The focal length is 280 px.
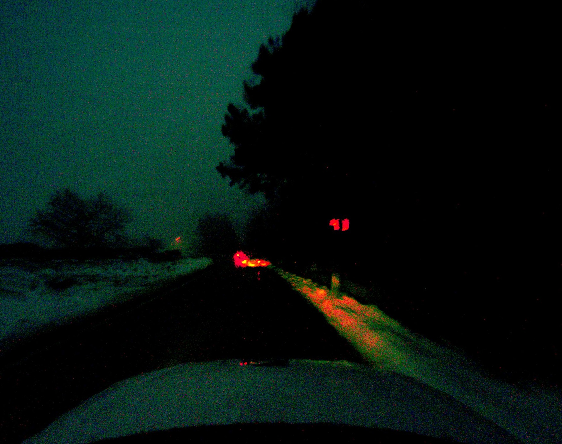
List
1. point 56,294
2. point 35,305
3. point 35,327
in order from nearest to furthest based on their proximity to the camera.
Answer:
point 35,327
point 35,305
point 56,294

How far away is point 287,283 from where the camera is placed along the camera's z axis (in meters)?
13.4

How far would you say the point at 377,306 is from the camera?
6.89 metres

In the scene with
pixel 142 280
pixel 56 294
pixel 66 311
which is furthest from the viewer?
pixel 142 280

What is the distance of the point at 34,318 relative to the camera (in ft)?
19.1

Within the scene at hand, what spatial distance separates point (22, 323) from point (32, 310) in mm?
1353

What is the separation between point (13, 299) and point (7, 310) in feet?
4.99

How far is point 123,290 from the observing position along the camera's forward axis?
33.0 feet

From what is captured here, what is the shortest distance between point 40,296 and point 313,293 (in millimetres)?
8639

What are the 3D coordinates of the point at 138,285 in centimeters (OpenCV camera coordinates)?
(-610, 274, 1174)

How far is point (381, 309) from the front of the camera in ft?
21.7

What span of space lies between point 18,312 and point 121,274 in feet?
37.8

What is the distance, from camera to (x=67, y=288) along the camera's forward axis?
951 cm

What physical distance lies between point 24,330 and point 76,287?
5.48 meters

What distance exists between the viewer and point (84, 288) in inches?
387

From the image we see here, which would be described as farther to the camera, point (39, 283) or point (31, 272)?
point (31, 272)

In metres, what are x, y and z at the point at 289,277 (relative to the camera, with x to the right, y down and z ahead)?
(0.55, 3.07, 15.64)

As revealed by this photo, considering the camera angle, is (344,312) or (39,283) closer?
(344,312)

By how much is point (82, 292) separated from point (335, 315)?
8575 millimetres

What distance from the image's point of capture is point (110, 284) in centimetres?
1112

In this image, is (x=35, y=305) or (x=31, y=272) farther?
(x=31, y=272)

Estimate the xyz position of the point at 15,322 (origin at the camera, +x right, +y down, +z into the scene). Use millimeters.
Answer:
(-5526, 2073, 5435)

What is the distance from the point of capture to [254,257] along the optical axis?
76.9ft
